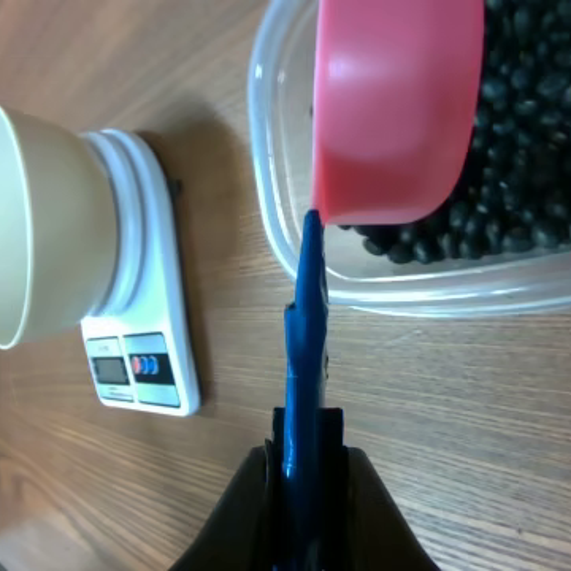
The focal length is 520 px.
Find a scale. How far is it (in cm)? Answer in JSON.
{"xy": [134, 327], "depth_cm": 38.3}
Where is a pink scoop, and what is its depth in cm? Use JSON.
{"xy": [398, 46], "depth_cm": 11.7}
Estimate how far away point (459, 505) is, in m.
0.227
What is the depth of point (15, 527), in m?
0.779
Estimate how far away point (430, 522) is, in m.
0.238
